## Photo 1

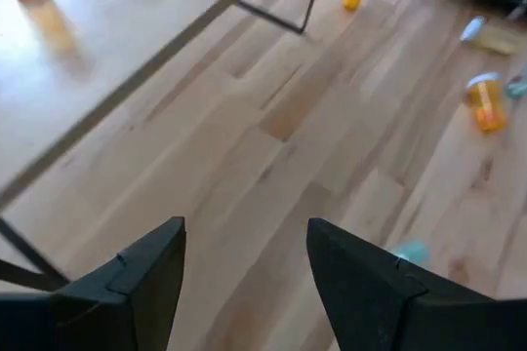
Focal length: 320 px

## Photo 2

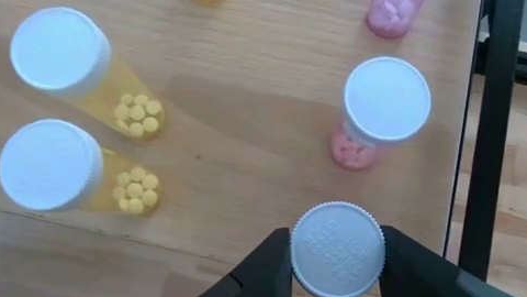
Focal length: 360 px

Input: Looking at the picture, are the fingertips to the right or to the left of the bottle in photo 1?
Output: left
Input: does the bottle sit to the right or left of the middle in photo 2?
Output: left
